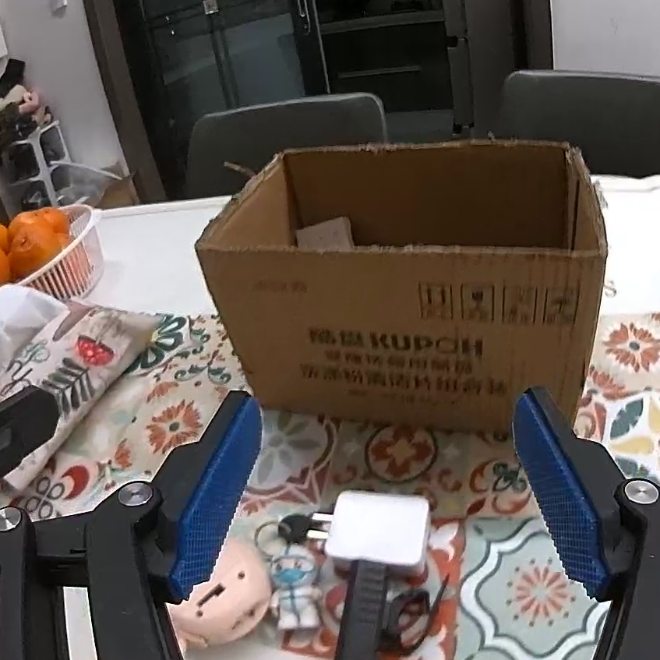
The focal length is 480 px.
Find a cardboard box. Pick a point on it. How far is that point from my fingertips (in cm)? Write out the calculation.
Where the fingertips would meet: pixel (389, 405), depth ≈ 12.9 cm
Cardboard box: pixel (466, 294), depth ≈ 23.7 cm
Ahead = object depth − fingertip depth = 23.7 − 12.9 = 10.8 cm
Right of the fingertips ≈ 3.9 cm
Down from the fingertips ≈ -2.6 cm
Straight-line distance = √(ahead² + right² + down²) = √(10.8² + 3.9² + (-2.6)²) = 11.8 cm
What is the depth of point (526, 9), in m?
1.210
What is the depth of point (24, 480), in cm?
26.7
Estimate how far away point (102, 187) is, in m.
1.566
